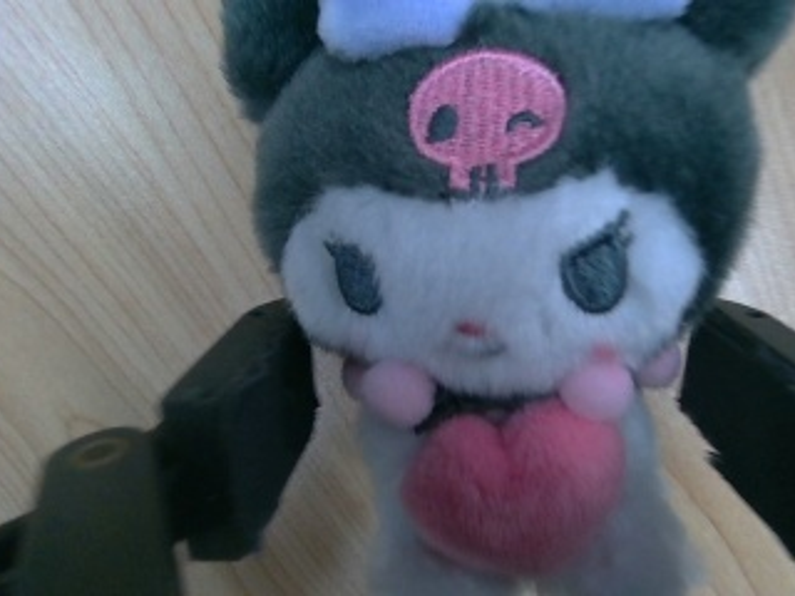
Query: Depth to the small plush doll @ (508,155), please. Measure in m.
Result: Estimated at 0.055 m.
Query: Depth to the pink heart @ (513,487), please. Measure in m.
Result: Estimated at 0.060 m.
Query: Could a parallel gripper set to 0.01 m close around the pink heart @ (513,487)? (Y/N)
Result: N
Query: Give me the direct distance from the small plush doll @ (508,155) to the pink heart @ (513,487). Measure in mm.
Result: It's about 36 mm.
